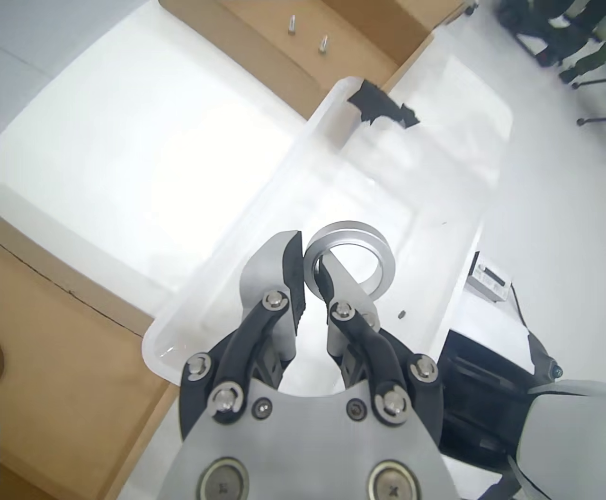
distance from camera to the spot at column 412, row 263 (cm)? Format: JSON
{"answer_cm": 31.9}
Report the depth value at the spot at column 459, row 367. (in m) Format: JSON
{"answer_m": 0.630}
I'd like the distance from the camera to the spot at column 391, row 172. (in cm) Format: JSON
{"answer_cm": 33.2}
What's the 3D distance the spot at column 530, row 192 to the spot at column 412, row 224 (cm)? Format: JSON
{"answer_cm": 151.5}
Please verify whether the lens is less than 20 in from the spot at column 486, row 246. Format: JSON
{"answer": false}
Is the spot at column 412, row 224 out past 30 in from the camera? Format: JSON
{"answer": false}
